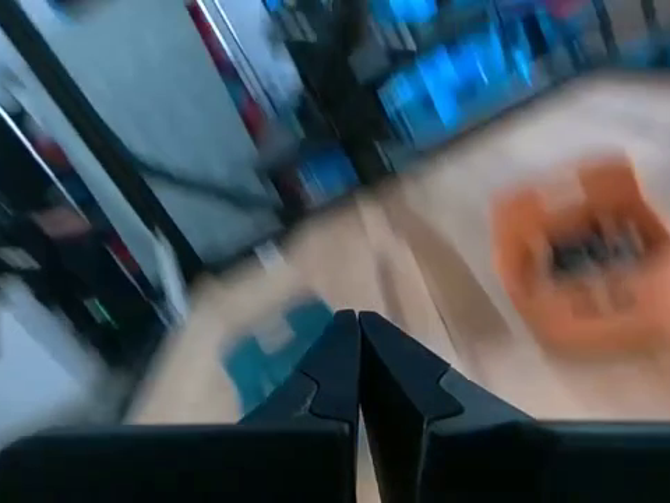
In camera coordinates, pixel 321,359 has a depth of 7.7 centimeters.
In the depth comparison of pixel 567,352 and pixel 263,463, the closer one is pixel 263,463.
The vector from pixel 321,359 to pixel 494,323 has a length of 30.4 centimeters.
